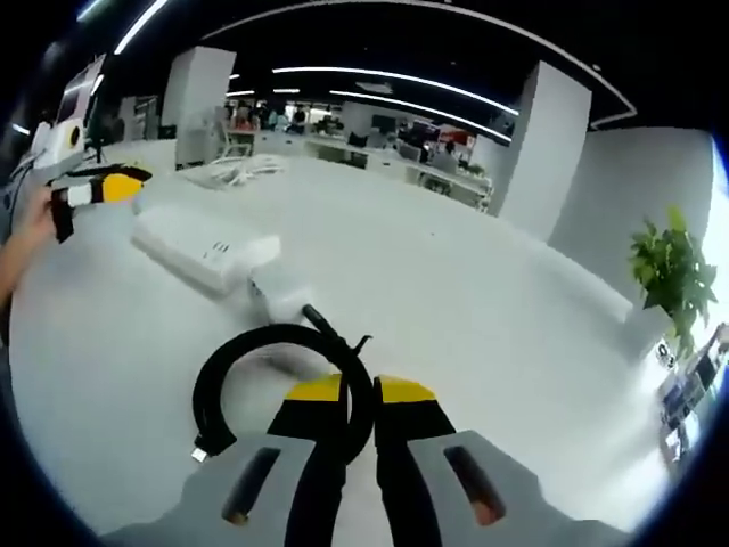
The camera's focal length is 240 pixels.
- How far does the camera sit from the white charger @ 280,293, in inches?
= 6.1
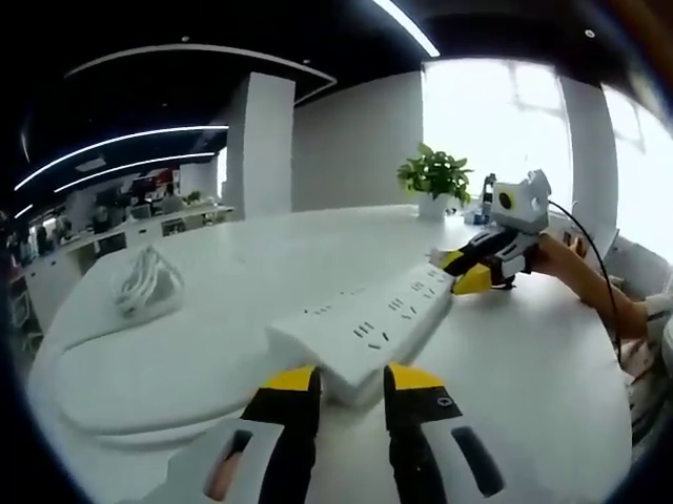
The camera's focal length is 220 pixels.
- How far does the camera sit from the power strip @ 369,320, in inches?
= 6.0
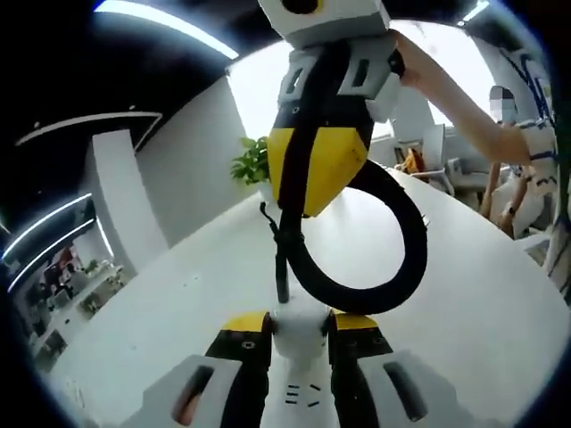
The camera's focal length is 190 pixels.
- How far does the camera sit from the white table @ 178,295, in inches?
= 13.2
